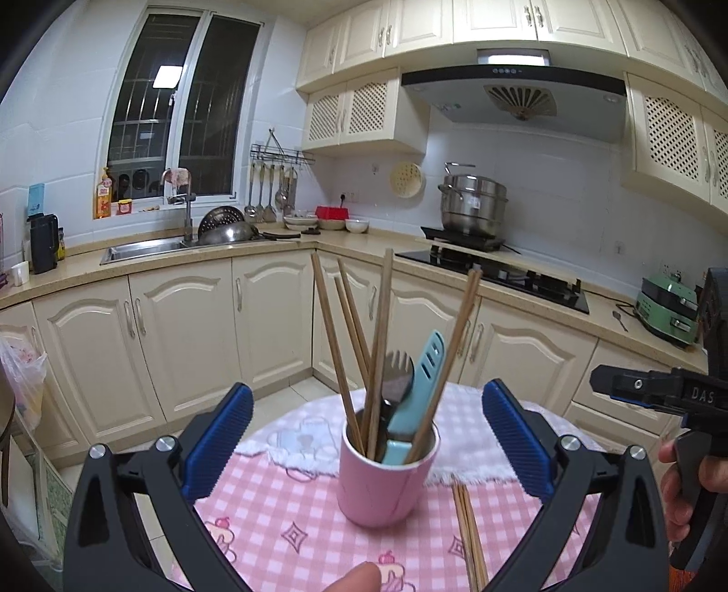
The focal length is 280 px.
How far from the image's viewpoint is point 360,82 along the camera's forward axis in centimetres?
120.3

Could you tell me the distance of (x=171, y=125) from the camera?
3.323 feet

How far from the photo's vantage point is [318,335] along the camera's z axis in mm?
1428

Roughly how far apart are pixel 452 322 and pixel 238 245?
86.5cm

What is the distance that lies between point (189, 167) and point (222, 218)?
467mm

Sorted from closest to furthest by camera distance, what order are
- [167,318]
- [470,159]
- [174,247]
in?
[167,318] → [174,247] → [470,159]

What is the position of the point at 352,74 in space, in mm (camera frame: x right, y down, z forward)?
(-81, -1279, 1173)

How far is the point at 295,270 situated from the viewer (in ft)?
4.097

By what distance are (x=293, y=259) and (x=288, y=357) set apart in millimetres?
506

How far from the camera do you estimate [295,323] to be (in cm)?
135.2

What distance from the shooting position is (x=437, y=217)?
1464 mm

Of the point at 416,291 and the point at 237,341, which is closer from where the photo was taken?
the point at 416,291

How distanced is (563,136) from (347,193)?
1.418m

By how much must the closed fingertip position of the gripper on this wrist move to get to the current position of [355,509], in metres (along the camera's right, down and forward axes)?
(-0.010, 0.151, 0.075)

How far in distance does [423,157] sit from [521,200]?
1.981 feet

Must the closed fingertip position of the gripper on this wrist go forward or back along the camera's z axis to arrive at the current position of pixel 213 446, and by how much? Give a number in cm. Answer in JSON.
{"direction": "back", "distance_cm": 5.6}

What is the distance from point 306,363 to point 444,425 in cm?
122.8

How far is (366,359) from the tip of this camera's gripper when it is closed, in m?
0.109

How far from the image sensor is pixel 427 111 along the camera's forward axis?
1.283m

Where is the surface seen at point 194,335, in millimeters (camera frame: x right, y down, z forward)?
(-677, 122, 951)

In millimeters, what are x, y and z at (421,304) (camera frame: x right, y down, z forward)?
(194, 0, 991)

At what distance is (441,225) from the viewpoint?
1461mm

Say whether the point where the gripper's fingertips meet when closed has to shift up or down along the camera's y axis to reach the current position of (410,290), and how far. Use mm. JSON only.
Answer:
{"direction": "up", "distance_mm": 85}

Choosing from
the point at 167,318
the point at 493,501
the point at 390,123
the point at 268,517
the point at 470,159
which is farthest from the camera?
the point at 470,159

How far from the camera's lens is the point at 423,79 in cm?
81.9

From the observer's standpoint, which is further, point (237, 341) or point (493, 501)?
point (237, 341)

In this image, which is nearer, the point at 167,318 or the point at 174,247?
the point at 167,318
